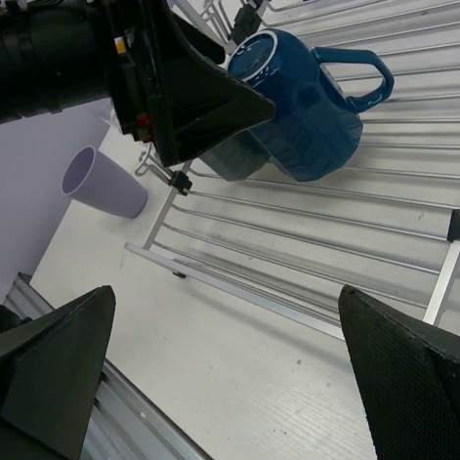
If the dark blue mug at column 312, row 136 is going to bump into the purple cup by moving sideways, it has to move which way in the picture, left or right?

Left.

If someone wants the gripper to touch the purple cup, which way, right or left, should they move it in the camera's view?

Left.

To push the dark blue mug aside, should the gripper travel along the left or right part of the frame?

Right.

